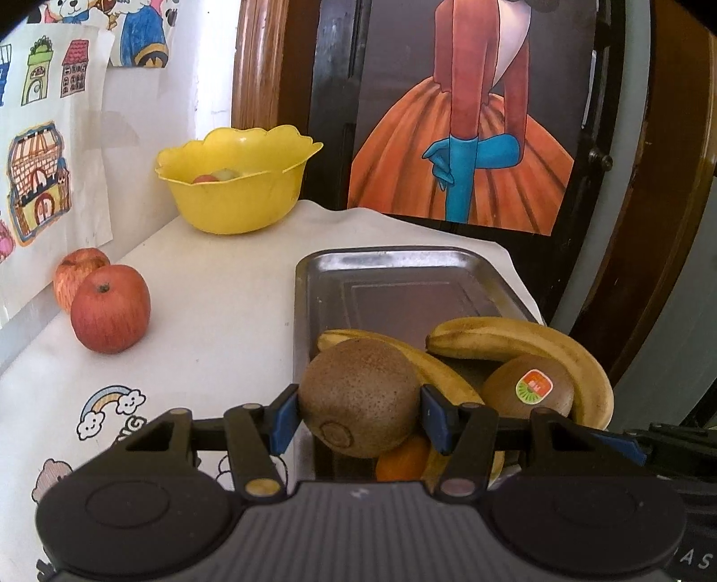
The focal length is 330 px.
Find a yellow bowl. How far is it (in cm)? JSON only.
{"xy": [267, 160], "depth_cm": 44.7}
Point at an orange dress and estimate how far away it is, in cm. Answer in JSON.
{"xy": [392, 180], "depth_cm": 72.6}
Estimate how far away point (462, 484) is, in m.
0.060
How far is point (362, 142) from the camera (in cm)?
66.5
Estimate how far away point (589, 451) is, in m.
0.064
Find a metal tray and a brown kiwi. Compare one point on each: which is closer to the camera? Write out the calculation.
Metal tray: pixel (397, 292), depth ~ 31.5 cm
Brown kiwi: pixel (359, 391), depth ~ 12.3 cm
Comparison: 12.3 < 31.5
Closer to the camera: brown kiwi
